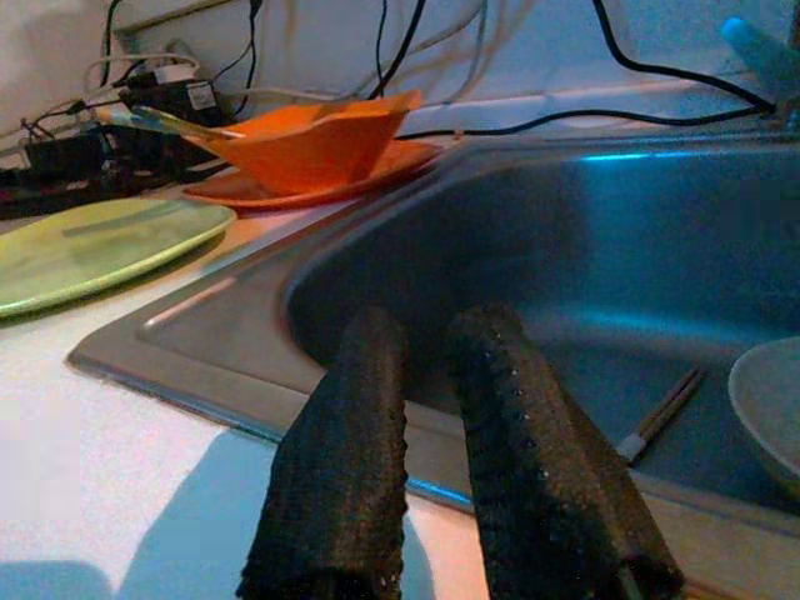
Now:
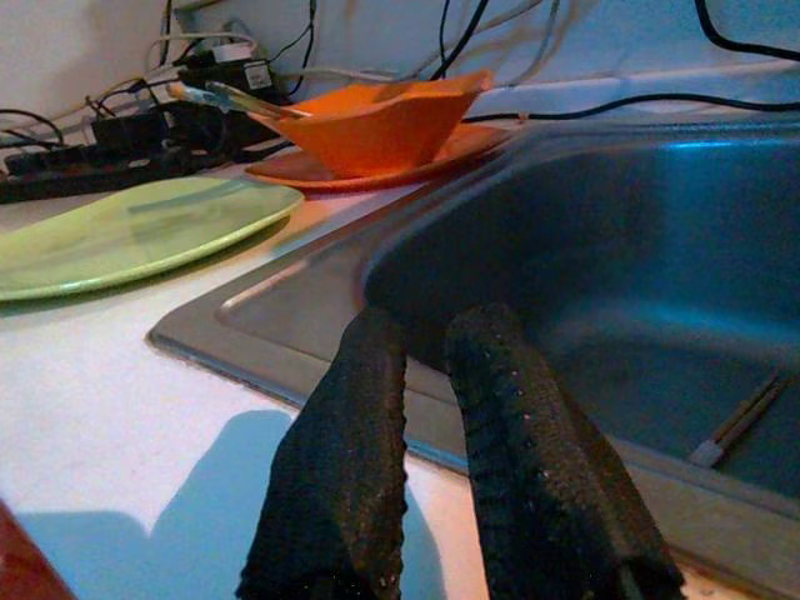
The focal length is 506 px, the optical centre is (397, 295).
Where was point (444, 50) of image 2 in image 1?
[381, 71]
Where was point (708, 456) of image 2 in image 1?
[631, 449]
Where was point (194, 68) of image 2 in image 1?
[135, 89]
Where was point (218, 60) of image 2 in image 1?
[160, 81]
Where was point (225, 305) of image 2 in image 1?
[147, 324]
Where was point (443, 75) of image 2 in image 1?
[381, 94]
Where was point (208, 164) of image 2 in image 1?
[149, 185]
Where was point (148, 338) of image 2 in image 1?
[67, 359]
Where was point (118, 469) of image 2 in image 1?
[23, 487]
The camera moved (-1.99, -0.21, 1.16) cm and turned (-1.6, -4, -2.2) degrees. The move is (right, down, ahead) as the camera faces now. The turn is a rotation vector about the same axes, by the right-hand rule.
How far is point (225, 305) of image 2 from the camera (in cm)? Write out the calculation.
Same point in image 1: (147, 324)
Lens distortion: small
Corrected for the turn = (147, 324) rotated by (1.6, 4, 2.2) degrees = (189, 301)
Shift in x = 189 − 225 = -36 px
Pixels from centre = 189 − 397 = -208 px
Depth = (focal length × move right − pixels from centre × move ahead) ÷ shift = (506 × (-1.99) − (-208) × 1.16) ÷ (-36) = (-1006.94 − (-241.28)) ÷ (-36) = -765.66 ÷ (-36) = 21.3 cm
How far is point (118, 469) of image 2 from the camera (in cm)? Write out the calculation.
Same point in image 1: (23, 487)
Lens distortion: small
Corrected for the turn = (23, 487) rotated by (1.6, 4, 2.2) degrees = (72, 449)
Shift in x = 72 − 118 = -46 px
Pixels from centre = 72 − 397 = -325 px
Depth = (focal length × move right − pixels from centre × move ahead) ÷ shift = (506 × (-1.99) − (-325) × 1.16) ÷ (-46) = (-1006.94 − (-377)) ÷ (-46) = -629.94 ÷ (-46) = 13.7 cm
